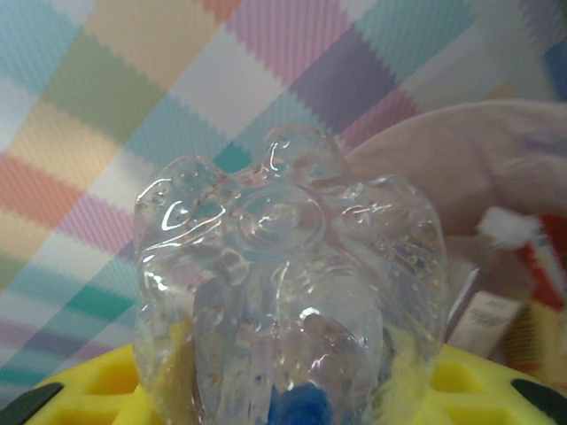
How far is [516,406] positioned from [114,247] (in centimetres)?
52.0

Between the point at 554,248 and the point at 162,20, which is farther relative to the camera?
the point at 162,20

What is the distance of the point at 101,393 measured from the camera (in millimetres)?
69

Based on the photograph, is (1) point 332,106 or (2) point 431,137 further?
(1) point 332,106

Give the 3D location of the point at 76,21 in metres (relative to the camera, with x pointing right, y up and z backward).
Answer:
(-0.176, 0.167, -0.299)

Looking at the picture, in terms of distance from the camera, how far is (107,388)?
0.071 meters

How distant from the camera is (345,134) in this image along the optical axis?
16.24 inches

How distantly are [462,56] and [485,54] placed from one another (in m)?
0.024

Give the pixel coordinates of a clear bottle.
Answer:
(288,292)

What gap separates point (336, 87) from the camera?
37.0 centimetres

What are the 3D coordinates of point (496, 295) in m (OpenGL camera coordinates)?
(0.148, -0.055, -0.234)

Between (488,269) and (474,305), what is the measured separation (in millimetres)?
29

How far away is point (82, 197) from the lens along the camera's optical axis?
42.9 cm

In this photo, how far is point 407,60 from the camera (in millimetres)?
359

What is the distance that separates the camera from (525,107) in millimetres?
217

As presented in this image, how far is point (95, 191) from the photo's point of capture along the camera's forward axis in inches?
16.77

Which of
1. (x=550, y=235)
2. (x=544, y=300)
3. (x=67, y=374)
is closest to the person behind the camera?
(x=67, y=374)

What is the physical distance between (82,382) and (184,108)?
0.340m
